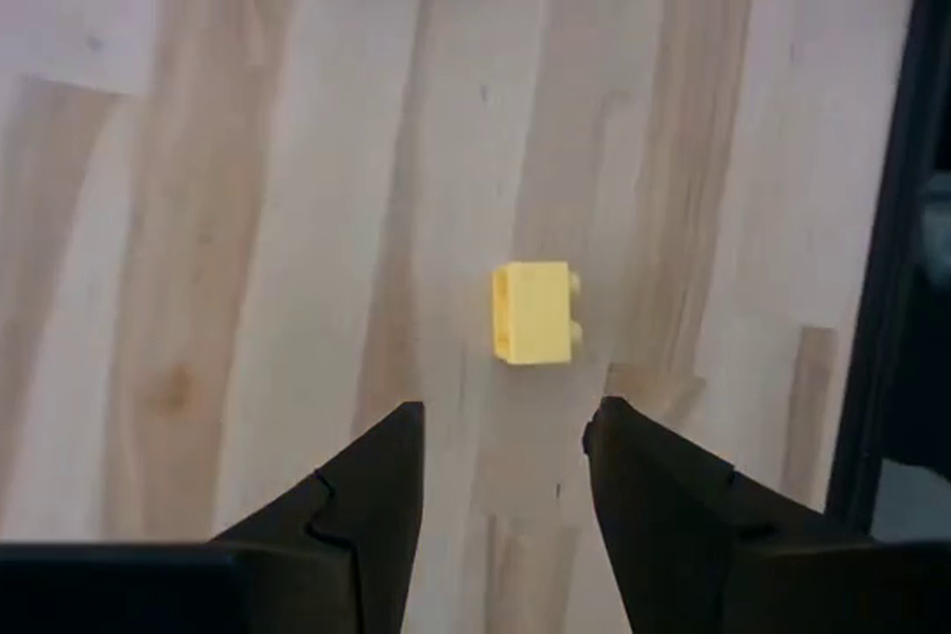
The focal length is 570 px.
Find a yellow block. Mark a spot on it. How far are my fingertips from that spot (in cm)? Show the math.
Where the fingertips would meet: pixel (508, 421), depth ≈ 11.0 cm
Yellow block: pixel (534, 314), depth ≈ 17.7 cm
Forward = object depth − fingertip depth = 17.7 − 11.0 = 6.7 cm
Right of the fingertips ≈ 1.4 cm
Down from the fingertips ≈ -2.1 cm
Distance = √(forward² + right² + down²) = √(6.7² + 1.4² + (-2.1)²) = 7.2 cm
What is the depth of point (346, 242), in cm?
20.3
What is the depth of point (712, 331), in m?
0.216
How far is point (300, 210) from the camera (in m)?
0.201
